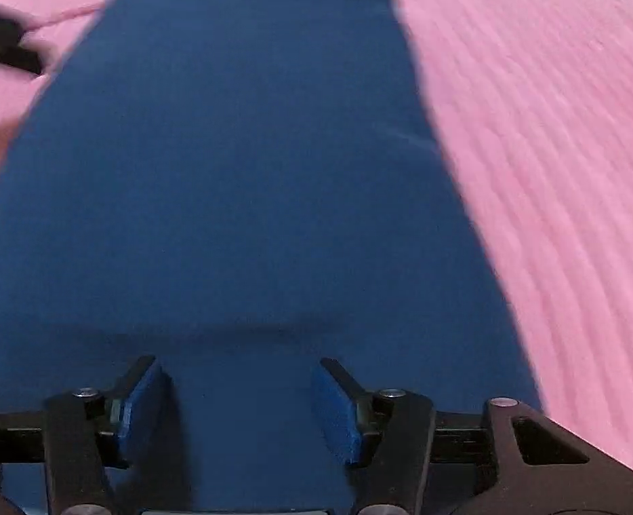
### Quick one: how much further out is the point at (x=521, y=281) than the point at (x=379, y=490)?
by 179 mm

### Is the point at (x=485, y=199) or the point at (x=586, y=302) the nearer one?
The point at (x=586, y=302), I think.

### depth of the point at (x=567, y=395)
It's roughly 208 mm from the lens.

### How far does the camera sit from the point at (x=514, y=263)?
That's 254 mm.

